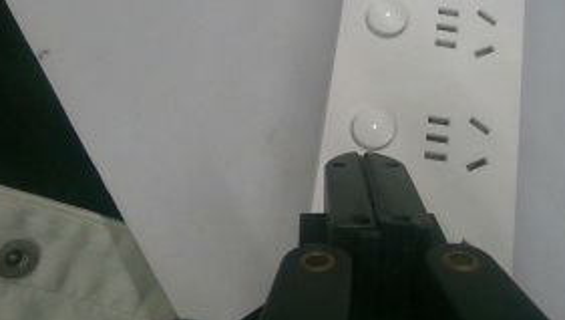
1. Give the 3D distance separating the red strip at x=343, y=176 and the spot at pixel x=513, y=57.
not in the image
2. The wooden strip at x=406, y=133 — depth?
not in frame
3. At which pixel can you see the power strip, and how far away, in mm?
x=449, y=71, 150 mm
